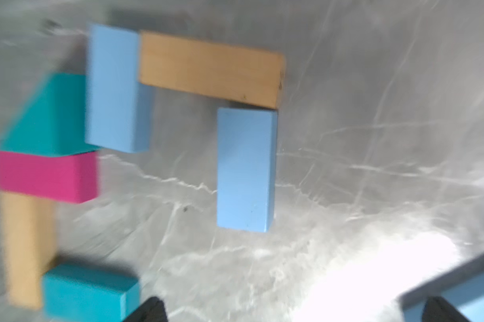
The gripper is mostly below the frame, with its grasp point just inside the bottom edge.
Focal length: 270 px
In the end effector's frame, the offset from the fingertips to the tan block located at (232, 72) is 2.9 cm left, 6.6 cm up and 7.4 cm forward.
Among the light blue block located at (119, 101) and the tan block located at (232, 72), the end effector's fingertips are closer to the tan block.
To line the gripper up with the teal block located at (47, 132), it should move 12.7 cm left and 3.9 cm up.
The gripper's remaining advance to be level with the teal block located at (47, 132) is 6.7 cm.
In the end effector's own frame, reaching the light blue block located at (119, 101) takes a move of 9.2 cm left, 5.2 cm up and 7.9 cm forward.
